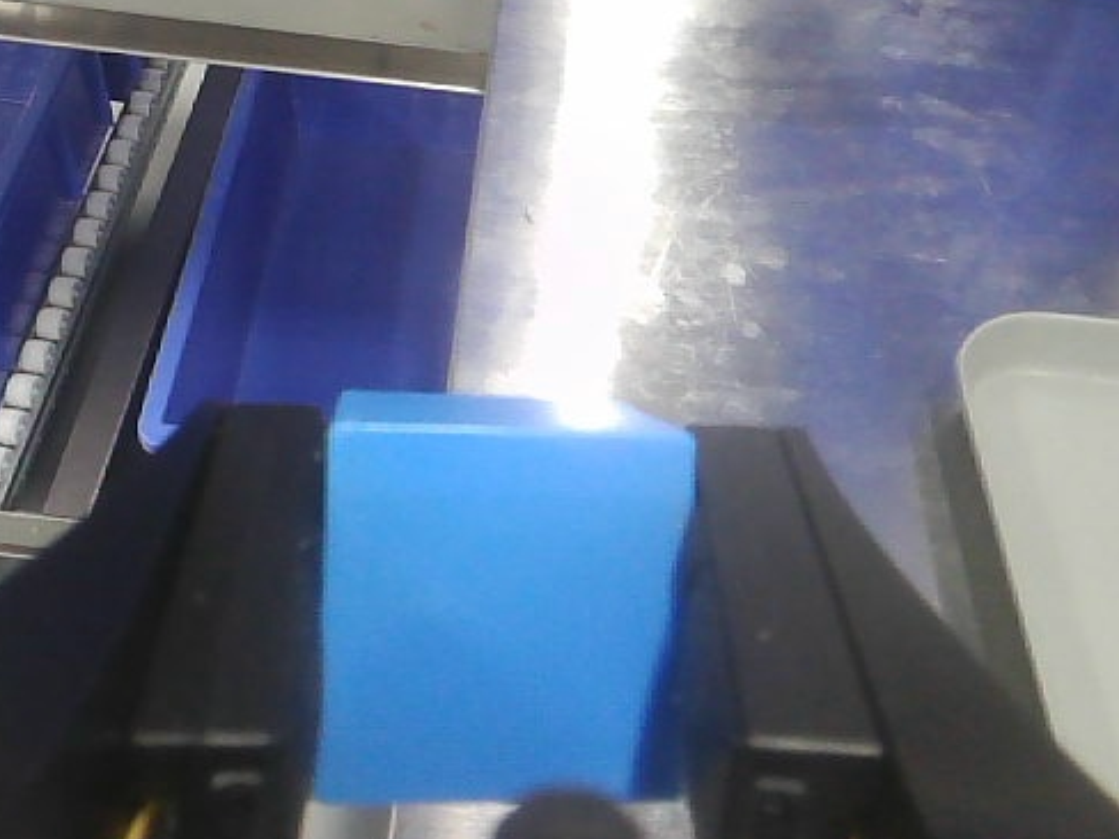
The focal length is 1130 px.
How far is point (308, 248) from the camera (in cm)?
112.1
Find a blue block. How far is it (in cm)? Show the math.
Position in the image: (505, 546)
Edge pixels: (499, 797), (513, 399)
Apparent span = sqrt((513 - 499)^2 + (797 - 399)^2) = 398 px
Physical span: about 3.7 cm
Distance from the camera = focal length * physical span / apparent span = 1130 * 3.7 / 398 = 10.5 cm
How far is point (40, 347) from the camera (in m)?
1.05
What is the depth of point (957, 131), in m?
0.44
